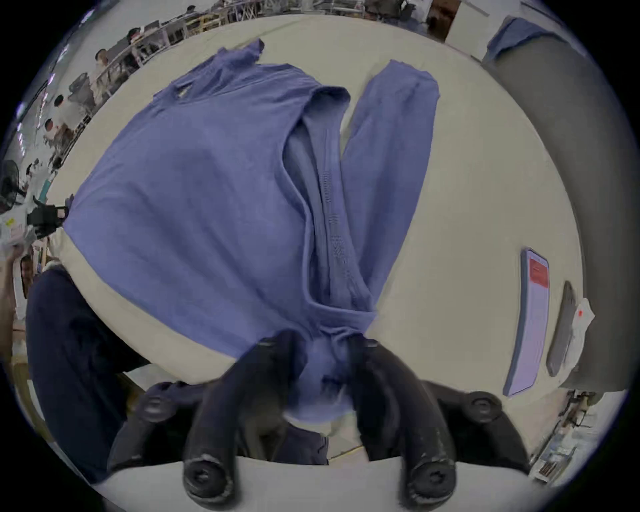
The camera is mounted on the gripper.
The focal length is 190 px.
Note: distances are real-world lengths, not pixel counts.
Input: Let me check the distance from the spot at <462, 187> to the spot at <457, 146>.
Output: 6 centimeters
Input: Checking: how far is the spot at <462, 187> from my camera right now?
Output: 15 centimeters
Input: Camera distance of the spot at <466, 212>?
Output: 15 centimeters
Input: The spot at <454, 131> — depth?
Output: 17 centimeters
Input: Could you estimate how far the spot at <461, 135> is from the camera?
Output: 17 centimeters
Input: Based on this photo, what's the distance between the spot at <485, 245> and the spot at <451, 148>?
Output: 12 centimeters
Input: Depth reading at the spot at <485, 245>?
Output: 14 centimeters
